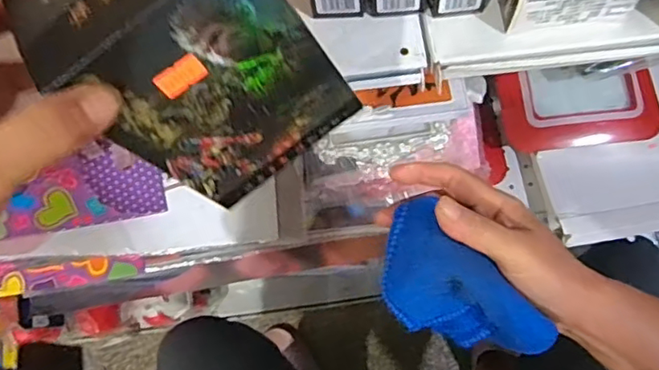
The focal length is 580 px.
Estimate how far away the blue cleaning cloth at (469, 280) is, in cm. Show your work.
Edges: (400, 202), (539, 354)
Physical span ≈ 13.7 cm
Span in pixels = √((539 - 400)² + (354 - 202)²) = 206 px
Distance = focal length · physical span / span in pixels = 580 · 13.7 / 206 = 38.6 cm
